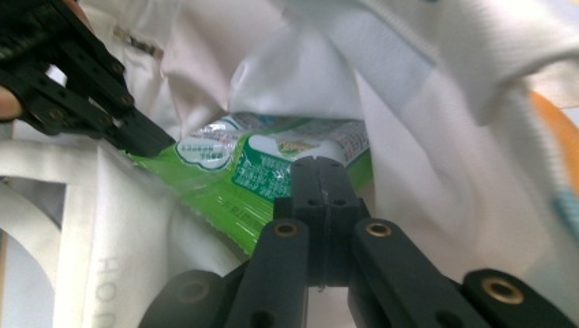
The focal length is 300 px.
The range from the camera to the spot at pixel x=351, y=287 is 78 mm.
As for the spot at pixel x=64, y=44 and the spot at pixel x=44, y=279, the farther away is the spot at pixel x=44, y=279.
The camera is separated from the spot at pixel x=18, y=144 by 176 mm.
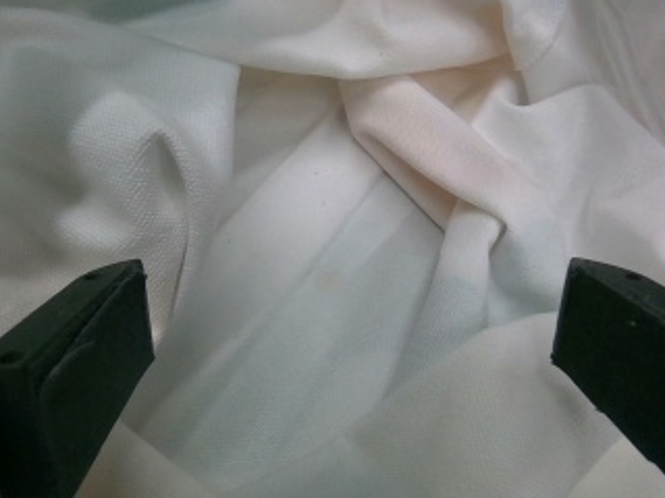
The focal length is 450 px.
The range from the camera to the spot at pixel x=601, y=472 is 94 mm.
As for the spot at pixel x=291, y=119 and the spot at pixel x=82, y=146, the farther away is the spot at pixel x=291, y=119.
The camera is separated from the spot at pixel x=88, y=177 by 95 mm.
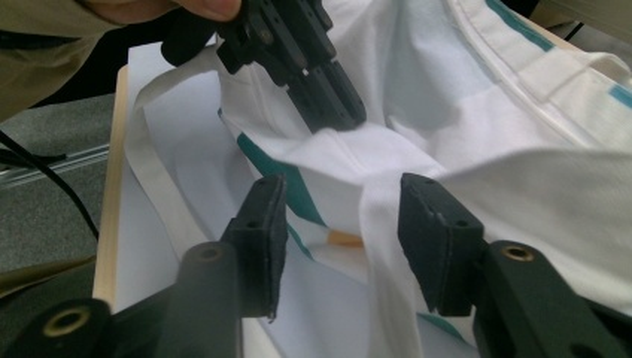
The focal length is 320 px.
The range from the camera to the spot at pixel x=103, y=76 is 1226 mm.
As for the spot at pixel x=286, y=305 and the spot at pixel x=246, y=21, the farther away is the spot at pixel x=286, y=305.
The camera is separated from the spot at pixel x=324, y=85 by 191 mm.
